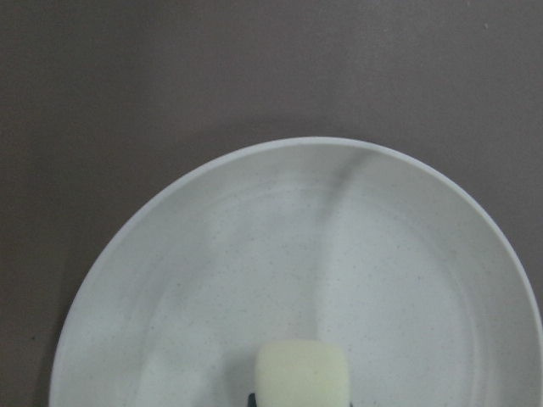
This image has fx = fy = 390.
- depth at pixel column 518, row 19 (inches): 8
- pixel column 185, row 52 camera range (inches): 7
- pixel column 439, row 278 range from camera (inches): 7
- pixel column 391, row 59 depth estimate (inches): 8
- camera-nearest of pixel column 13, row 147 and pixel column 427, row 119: pixel column 13, row 147
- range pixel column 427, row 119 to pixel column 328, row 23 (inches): 3
